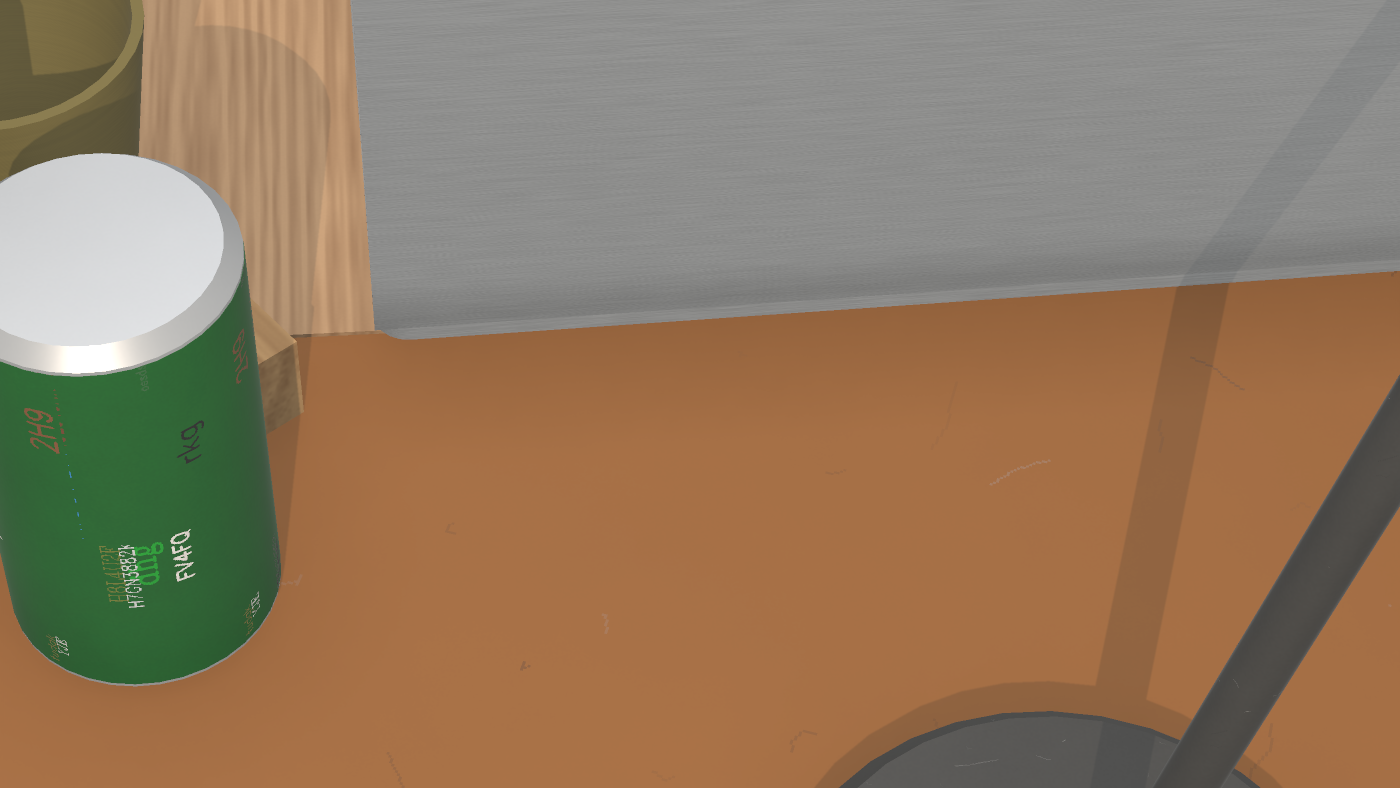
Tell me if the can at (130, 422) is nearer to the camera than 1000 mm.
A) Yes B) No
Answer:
A
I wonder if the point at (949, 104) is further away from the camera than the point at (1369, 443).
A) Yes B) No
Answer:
A
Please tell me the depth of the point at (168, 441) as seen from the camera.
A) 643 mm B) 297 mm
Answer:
A
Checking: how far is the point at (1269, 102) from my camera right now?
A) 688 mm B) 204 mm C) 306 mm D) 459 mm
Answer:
A
